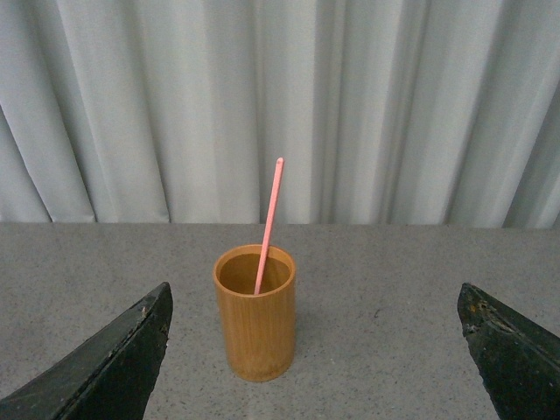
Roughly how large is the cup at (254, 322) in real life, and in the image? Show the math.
True size ≈ 14.7 cm
Edge pixels: (254, 244), (254, 381)
Size in pixels = 381 − 244 = 137 px
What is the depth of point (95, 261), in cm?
56.0
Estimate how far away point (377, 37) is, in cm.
52.5
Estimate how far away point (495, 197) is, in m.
0.64
